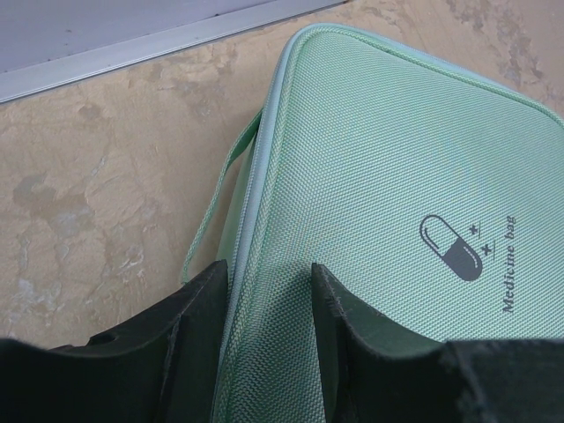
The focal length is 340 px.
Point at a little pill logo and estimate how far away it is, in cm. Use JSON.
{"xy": [447, 244], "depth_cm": 16.8}
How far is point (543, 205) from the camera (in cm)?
19.2
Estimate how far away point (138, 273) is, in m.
0.212
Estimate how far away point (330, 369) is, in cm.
9.0
